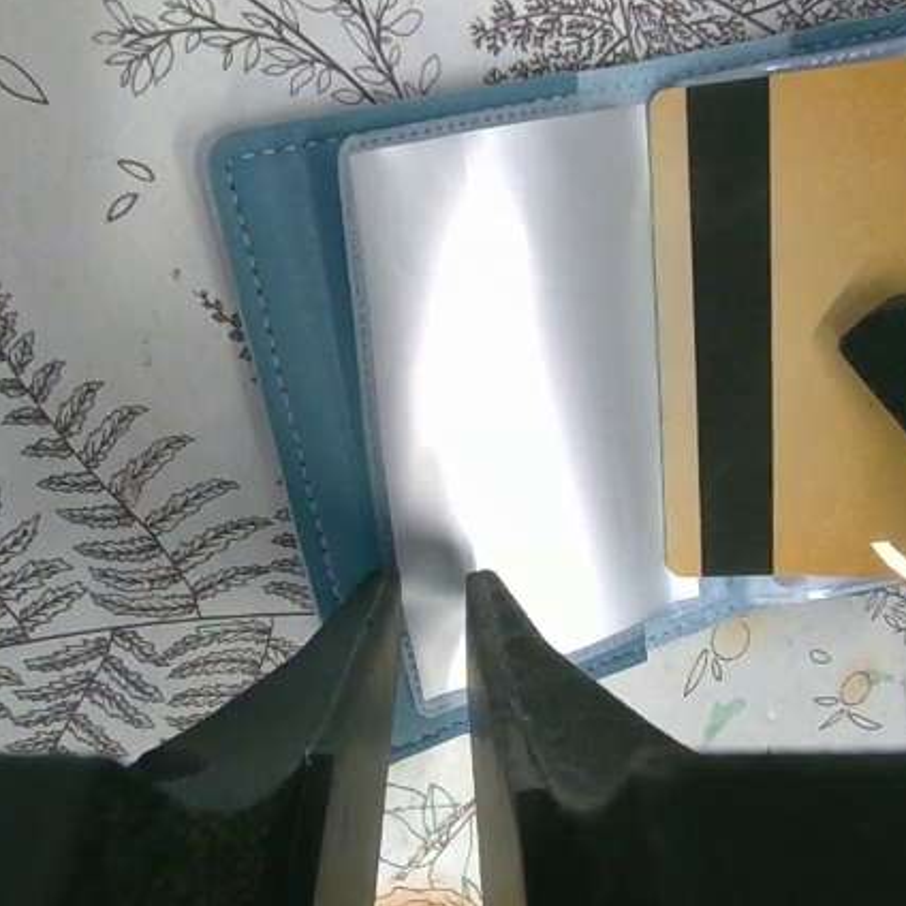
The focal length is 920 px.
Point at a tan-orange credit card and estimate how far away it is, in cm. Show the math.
Position in the image: (836, 174)
Opposite edges: (839, 67), (839, 575)
Size in the image = 575 - 67 = 508 px
Physical size ≈ 8.3 cm
Depth = focal length · physical size / size in the image = 920 · 8.3 / 508 = 15.0 cm
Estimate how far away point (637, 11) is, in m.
0.15
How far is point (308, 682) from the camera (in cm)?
9.5
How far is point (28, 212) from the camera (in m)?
0.12
